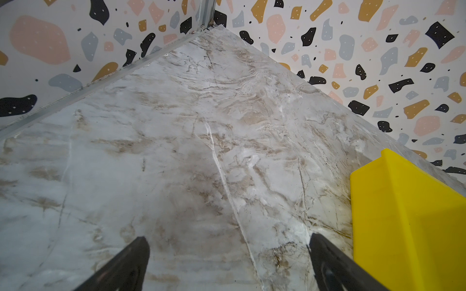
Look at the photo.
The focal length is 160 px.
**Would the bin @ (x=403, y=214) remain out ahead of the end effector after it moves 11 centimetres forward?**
no

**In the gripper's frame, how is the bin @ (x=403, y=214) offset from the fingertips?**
right: 21.6 centimetres, down: 6.6 centimetres and forward: 8.4 centimetres

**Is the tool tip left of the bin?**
yes

